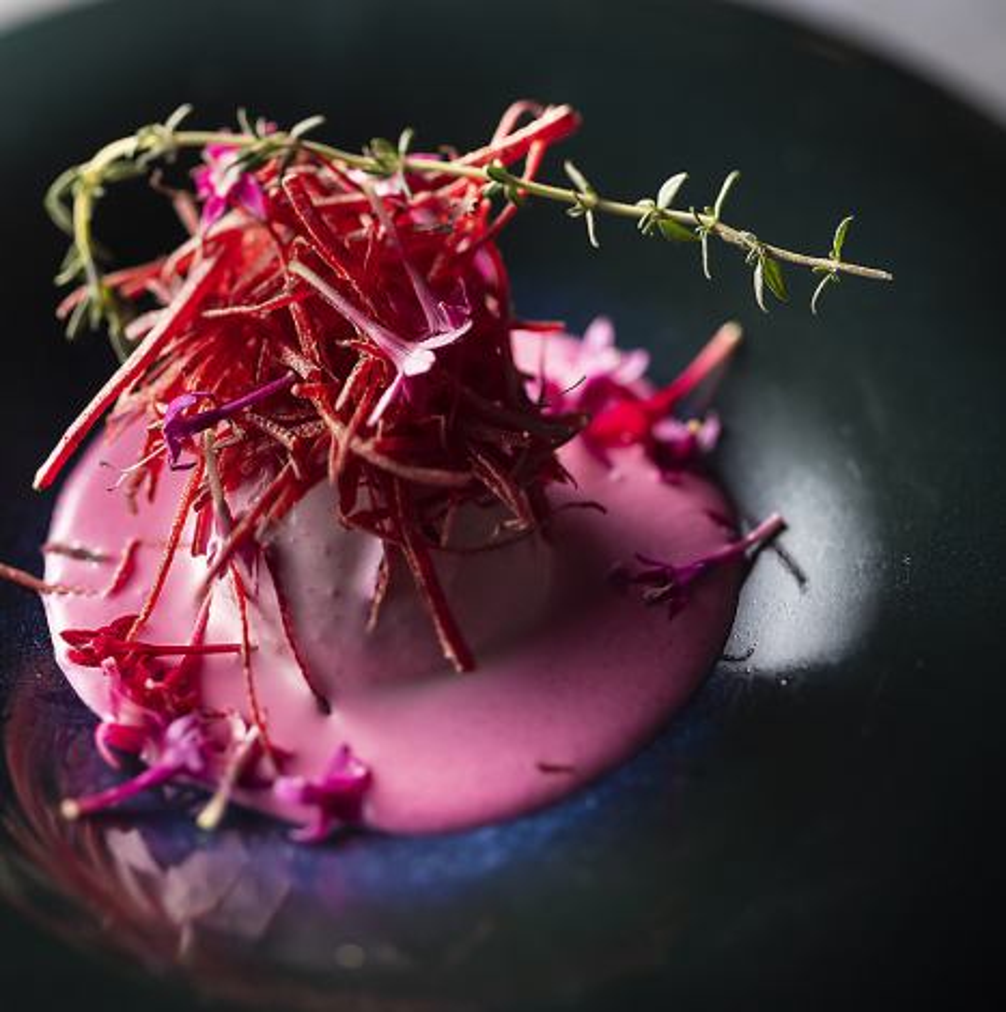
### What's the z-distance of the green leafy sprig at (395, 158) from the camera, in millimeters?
Looks like 208mm.

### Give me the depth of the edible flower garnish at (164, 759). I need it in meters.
It's roughly 0.214m from the lens.

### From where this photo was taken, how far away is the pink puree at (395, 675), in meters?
Roughly 0.225m from the viewpoint.

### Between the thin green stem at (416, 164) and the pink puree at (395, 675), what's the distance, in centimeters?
4.9cm

